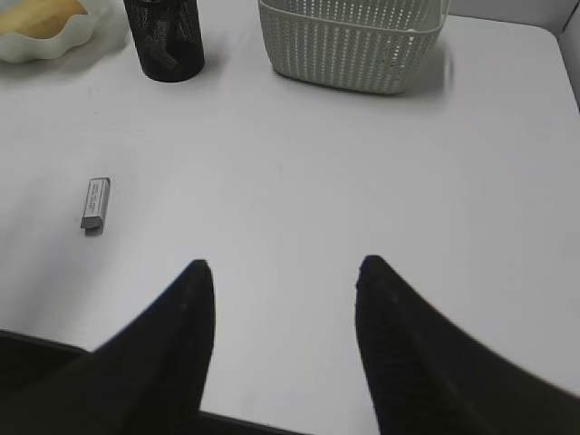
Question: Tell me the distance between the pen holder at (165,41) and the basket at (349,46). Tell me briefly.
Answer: About 0.198 metres.

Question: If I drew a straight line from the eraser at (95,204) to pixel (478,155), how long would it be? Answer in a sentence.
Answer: I get 0.373 metres.

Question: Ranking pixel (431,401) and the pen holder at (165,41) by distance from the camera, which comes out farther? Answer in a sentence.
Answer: The pen holder at (165,41) is farther.

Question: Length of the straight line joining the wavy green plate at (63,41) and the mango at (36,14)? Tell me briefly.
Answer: 0.039 metres

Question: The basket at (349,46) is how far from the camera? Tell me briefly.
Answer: Roughly 0.466 metres.

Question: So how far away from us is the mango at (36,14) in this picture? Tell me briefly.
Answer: Approximately 0.508 metres.

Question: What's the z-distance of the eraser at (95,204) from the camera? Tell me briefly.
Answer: About 0.396 metres from the camera.

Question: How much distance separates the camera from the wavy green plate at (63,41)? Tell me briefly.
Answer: Looks like 0.518 metres.

